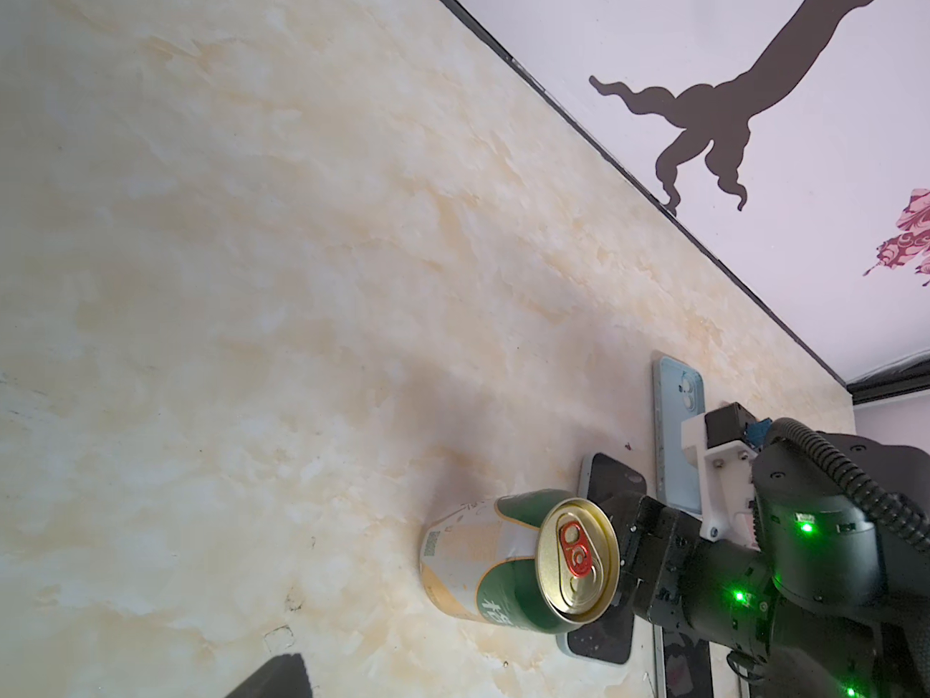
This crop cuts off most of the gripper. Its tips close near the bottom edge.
Input: you're the gripper. is the can less than 8.7 cm from your fingertips? Reply YES or NO.
Output: NO
Input: Camera view: the outer phone at (x=599, y=639) left or right of the gripper?
Output: right
Input: How far forward until the jaws are level with the outer phone at (x=599, y=639)? In cm, please. Roughly is fine.
Output: 19
